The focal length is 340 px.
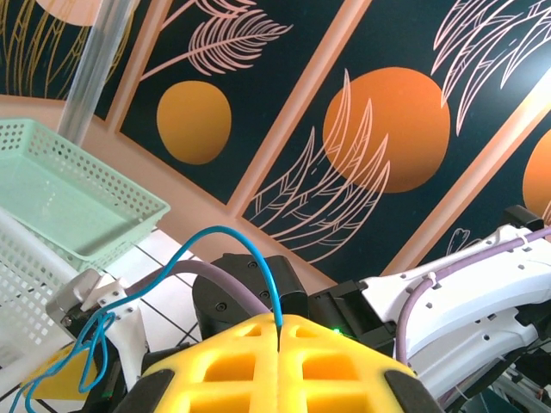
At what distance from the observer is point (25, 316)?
0.394 m

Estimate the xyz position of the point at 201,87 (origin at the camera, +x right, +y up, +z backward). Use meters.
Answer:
(-0.152, 0.253, -0.709)

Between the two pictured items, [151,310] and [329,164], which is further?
[329,164]

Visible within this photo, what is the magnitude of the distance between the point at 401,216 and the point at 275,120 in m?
0.311

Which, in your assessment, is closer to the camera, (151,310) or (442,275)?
(442,275)

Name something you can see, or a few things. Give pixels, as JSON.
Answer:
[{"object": "blue cable", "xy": [216, 229]}]

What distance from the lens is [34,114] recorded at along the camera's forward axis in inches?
27.69

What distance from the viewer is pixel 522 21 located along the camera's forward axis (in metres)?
0.537

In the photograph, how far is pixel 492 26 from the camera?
549 millimetres

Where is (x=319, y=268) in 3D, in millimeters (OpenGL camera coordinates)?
(98, -126, -723)

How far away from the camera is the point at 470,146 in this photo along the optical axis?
0.598 metres

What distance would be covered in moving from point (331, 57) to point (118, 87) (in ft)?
1.557

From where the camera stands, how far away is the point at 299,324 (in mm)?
84

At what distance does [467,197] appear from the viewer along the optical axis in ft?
2.027

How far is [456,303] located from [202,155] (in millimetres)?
589

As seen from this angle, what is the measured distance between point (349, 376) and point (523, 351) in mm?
405

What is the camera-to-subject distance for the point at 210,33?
0.677 meters

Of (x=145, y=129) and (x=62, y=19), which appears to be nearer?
(x=62, y=19)
